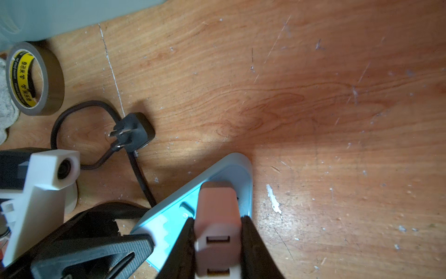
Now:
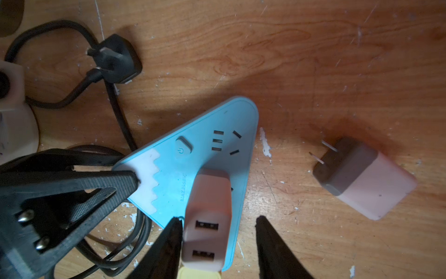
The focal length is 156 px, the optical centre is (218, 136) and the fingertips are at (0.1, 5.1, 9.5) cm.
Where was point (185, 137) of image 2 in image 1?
[187, 203]
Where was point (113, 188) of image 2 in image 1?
[132, 252]
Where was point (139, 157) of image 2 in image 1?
[152, 222]
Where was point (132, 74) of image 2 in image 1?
[147, 142]
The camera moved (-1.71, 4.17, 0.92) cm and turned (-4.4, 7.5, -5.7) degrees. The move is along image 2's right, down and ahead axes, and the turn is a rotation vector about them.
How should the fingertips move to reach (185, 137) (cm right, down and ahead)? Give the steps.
Same point in image 1: (187, 203)
Lens distortion: small, but non-square pixels can throw off triangulation
Depth ≈ 12.2 cm
Right of the camera = (x - centre x) · depth / focal length = (185 - 218) · 12.2 / 156 = -2.6 cm
Down from the camera = (y - centre y) · depth / focal length = (137 - 136) · 12.2 / 156 = 0.1 cm
From the fingertips = (right, down, depth) - fingertips = (-2.6, 0.1, 12.2) - (0.1, 5.1, 9.5) = (-2.7, -5.0, 2.7) cm
Between the fingers? no
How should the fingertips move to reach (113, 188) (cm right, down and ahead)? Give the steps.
Same point in image 1: (132, 252)
Lens distortion: small, but non-square pixels can throw off triangulation
Depth ≈ 12.2 cm
Right of the camera ≈ -8.2 cm
Down from the camera ≈ 3.8 cm
From the fingertips = (right, down, depth) - fingertips = (-8.2, 3.8, 12.2) - (0.1, 5.1, 9.5) = (-8.3, -1.3, 2.7) cm
Between the fingers? no
